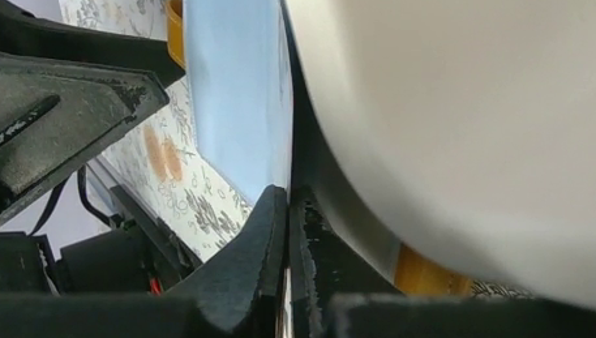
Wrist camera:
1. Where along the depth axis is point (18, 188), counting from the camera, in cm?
~20.8 cm.
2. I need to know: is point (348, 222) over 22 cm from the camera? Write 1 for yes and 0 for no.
0
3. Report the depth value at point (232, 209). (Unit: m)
~0.267 m.
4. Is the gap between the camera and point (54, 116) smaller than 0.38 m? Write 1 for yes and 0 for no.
1
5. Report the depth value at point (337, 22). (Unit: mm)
~117 mm.
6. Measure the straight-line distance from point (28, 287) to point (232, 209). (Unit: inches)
~7.6 in.
